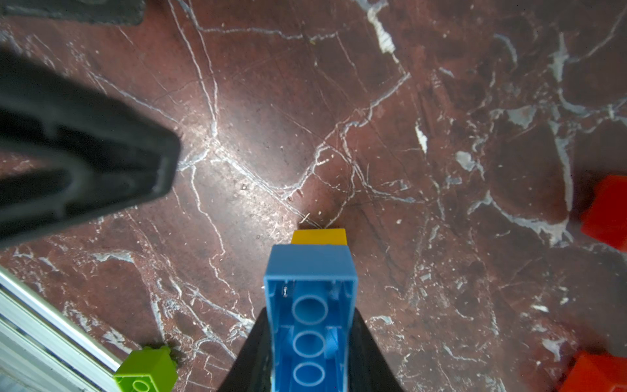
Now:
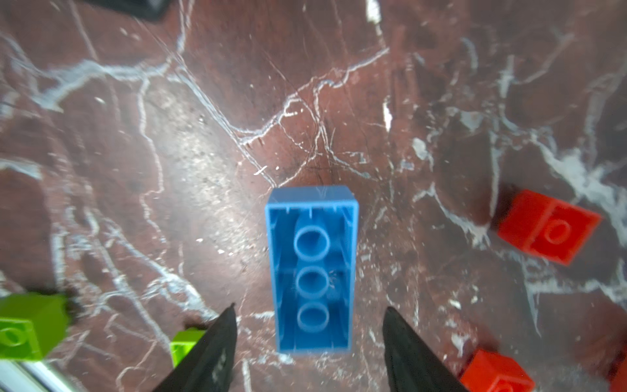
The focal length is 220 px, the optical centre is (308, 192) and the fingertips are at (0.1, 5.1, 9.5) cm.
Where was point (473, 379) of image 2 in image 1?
[579, 386]
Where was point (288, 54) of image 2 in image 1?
[309, 109]
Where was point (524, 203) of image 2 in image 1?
[610, 190]
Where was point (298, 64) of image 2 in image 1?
[320, 116]
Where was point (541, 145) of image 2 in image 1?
[622, 118]
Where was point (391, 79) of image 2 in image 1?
[419, 102]
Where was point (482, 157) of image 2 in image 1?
[544, 151]
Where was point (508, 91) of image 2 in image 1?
[564, 73]
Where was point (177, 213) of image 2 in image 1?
[240, 269]
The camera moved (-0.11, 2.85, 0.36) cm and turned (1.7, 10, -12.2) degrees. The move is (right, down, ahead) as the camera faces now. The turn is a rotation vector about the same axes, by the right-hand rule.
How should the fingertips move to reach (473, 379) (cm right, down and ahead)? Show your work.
In image 1: (579, 386)
Lens distortion: small
Corrected for the turn = (579, 386) rotated by (-1.7, -10, 12.2) degrees = (466, 409)
Disparity in y = 409 - 379 = 30 px
Pixels from centre = 409 - 192 = 217 px
Depth = (focal length × move down - pixels from centre × move ahead) / disparity = (220 × 2.85 - 217 × 0.36) / 30 = (627 - 78.12) / 30 = 548.88 / 30 = 18.3 cm
Right of the camera ≈ 13.8 cm
Down from the camera ≈ 14.6 cm
From the fingertips = (right, down, depth) - fingertips = (13.8, 14.6, 18.3) - (0.1, 5.1, 9.5) = (13.7, 9.5, 8.8) cm
Between the fingers? no
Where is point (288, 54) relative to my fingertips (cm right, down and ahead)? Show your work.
In image 1: (309, 109)
Lens distortion: small
Corrected for the turn = (309, 109) rotated by (-1.7, -10, 12.2) degrees = (288, 114)
Disparity in y = 114 - 54 = 60 px
Pixels from centre = 114 - 192 = -78 px
Depth = (focal length × move down - pixels from centre × move ahead) / disparity = (220 × 2.85 - (-78) × 0.36) / 60 = (627 - (-28.08)) / 60 = 655.08 / 60 = 10.9 cm
Right of the camera ≈ -1.0 cm
Down from the camera ≈ -6.4 cm
From the fingertips = (right, down, depth) - fingertips = (-1.0, -6.4, 10.9) - (0.1, 5.1, 9.5) = (-1.1, -11.5, 1.4) cm
Between the fingers? no
